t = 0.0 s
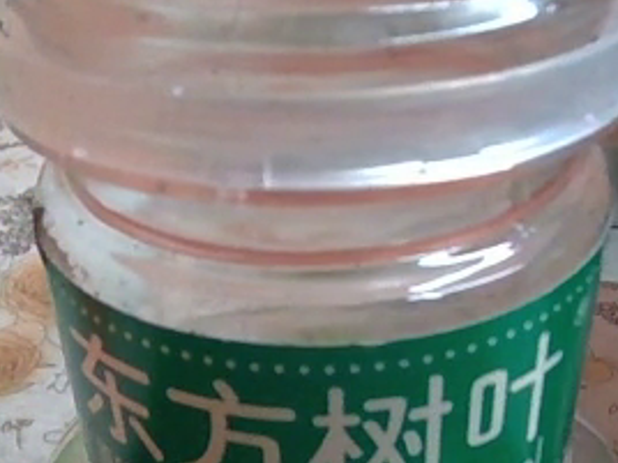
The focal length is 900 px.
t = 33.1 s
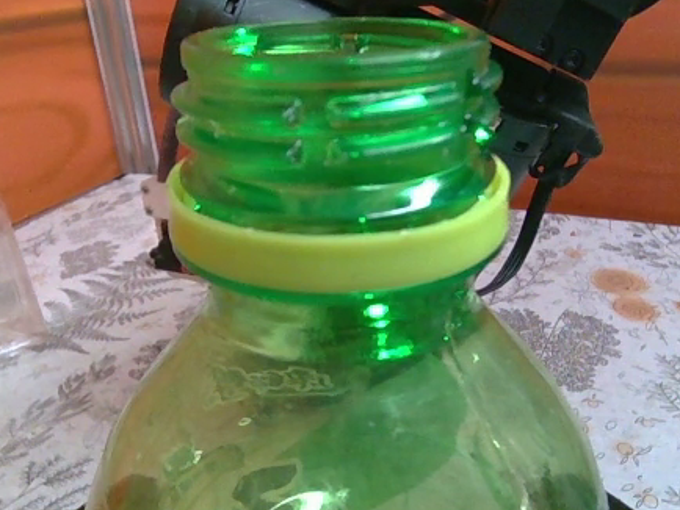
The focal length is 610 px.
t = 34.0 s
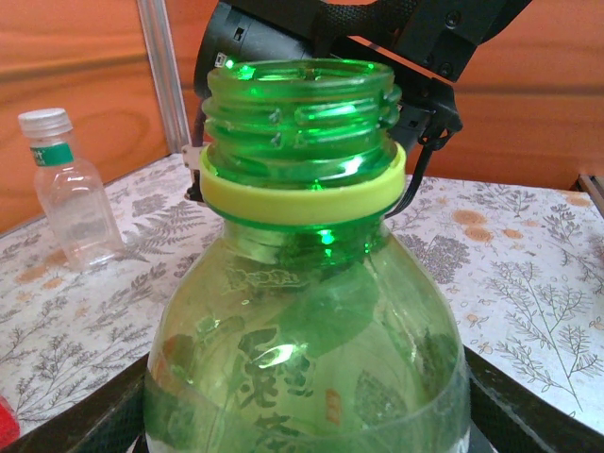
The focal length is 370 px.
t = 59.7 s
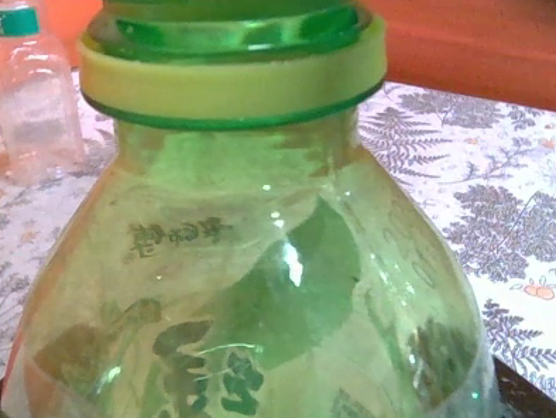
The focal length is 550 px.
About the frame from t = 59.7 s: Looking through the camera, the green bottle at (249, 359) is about 58 mm away.
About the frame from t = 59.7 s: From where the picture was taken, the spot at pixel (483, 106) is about 576 mm away.
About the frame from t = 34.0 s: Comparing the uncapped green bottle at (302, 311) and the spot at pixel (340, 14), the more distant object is the spot at pixel (340, 14).
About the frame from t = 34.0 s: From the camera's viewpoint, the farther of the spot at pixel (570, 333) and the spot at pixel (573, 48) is the spot at pixel (573, 48).
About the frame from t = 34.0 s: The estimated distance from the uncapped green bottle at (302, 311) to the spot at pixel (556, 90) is 598 mm.
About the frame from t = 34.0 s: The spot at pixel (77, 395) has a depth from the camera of 259 mm.
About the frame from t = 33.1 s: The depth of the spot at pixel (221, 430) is 73 mm.
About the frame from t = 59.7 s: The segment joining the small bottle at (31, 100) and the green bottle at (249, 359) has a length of 392 mm.
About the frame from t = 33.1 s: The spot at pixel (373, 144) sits 71 mm from the camera.
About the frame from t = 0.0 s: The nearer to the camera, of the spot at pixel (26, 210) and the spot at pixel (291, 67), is the spot at pixel (291, 67).
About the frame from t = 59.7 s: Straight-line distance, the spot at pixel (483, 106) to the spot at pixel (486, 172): 149 mm.
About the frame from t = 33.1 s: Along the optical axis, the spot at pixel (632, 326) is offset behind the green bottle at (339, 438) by 331 mm.
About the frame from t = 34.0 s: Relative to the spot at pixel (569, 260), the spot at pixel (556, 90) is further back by 136 mm.
